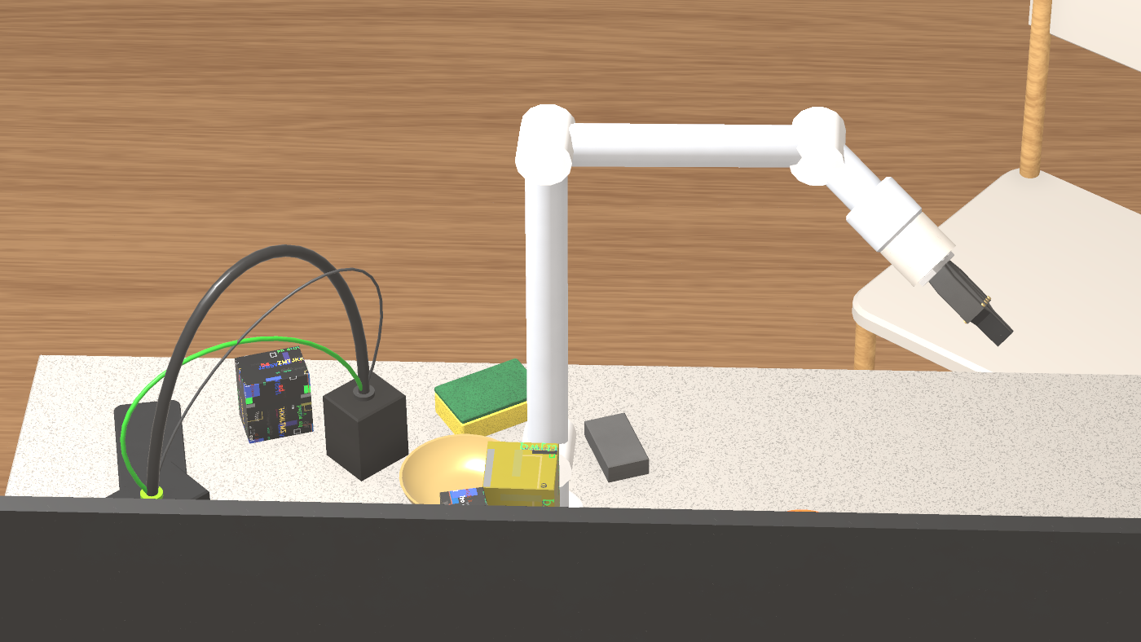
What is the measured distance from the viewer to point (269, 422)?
3970 millimetres

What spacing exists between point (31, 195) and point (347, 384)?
204.7 cm

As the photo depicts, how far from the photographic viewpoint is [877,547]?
3.228 meters

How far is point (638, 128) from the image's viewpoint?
3.579 meters

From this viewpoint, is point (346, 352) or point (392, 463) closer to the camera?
point (392, 463)

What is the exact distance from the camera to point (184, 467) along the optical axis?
394.0 cm

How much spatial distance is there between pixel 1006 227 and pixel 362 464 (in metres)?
1.380

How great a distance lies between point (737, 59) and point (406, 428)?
7.574 ft

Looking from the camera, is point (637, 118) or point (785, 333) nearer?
point (785, 333)

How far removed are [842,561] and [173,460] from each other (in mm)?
973

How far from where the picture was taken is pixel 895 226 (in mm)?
3633

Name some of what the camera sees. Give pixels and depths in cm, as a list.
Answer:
- sponge (484, 400): 398.0 cm

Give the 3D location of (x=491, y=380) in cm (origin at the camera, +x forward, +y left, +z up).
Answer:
(400.7, 8.6, -6.4)

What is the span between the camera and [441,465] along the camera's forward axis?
3.933 metres

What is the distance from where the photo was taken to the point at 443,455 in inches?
154.99

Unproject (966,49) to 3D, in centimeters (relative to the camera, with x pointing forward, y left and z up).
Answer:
(615.0, -66.2, 45.4)

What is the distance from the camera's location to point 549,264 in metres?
3.619

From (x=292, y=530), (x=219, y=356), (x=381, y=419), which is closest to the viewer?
(x=292, y=530)
